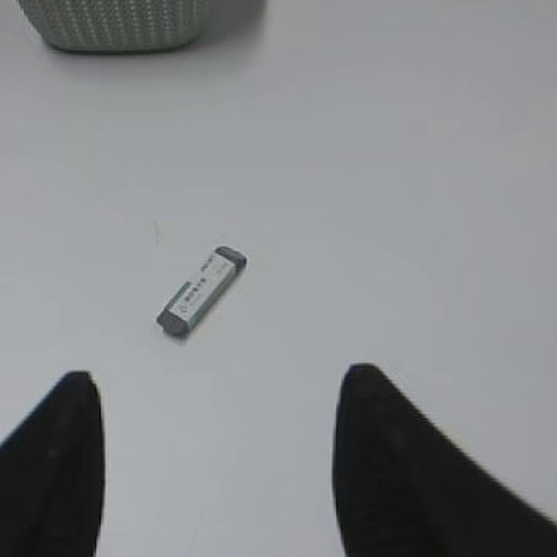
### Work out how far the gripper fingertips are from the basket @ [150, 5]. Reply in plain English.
roughly 16.6 in

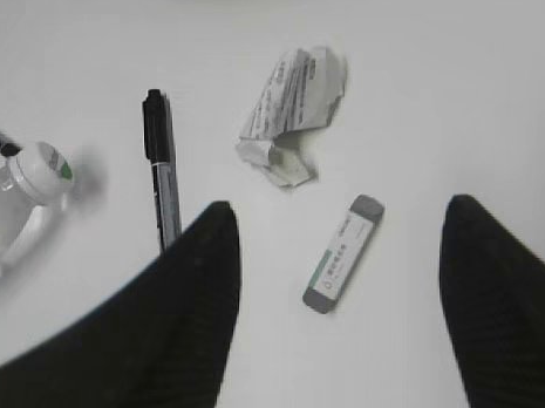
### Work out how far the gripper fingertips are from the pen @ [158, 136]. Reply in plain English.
roughly 9.5 in

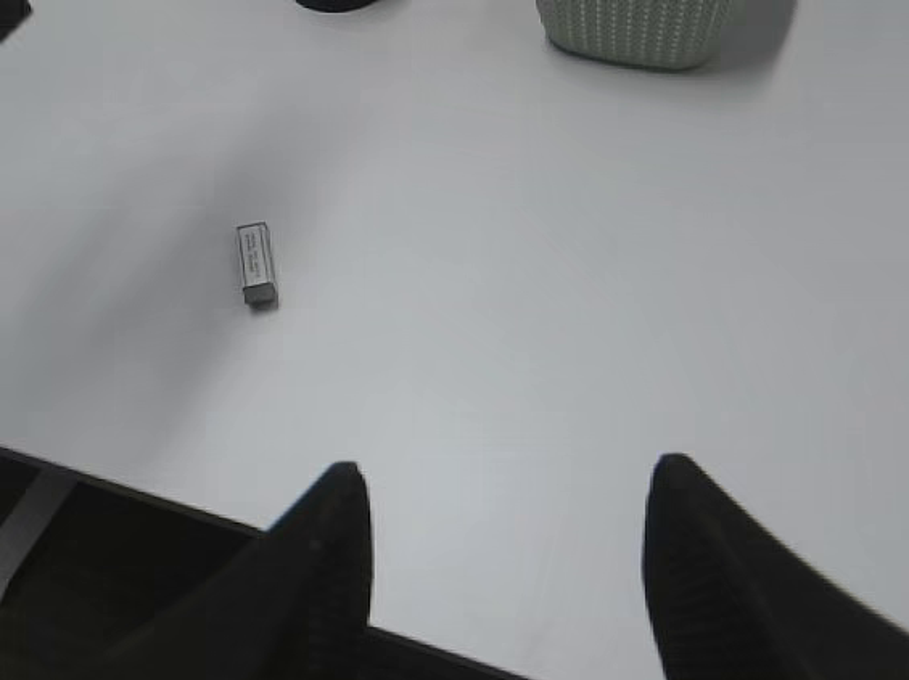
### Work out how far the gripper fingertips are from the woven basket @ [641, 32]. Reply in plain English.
roughly 17.6 in

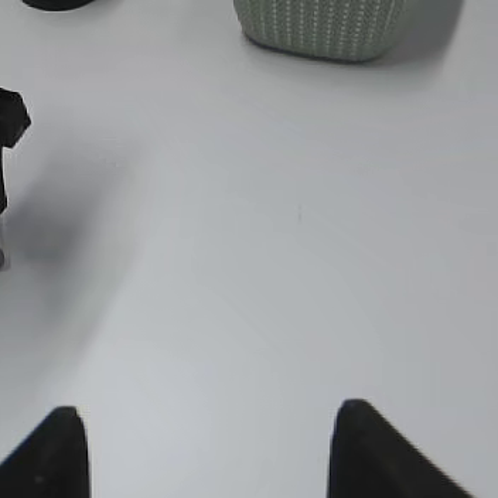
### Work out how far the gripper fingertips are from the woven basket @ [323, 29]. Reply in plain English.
roughly 17.6 in

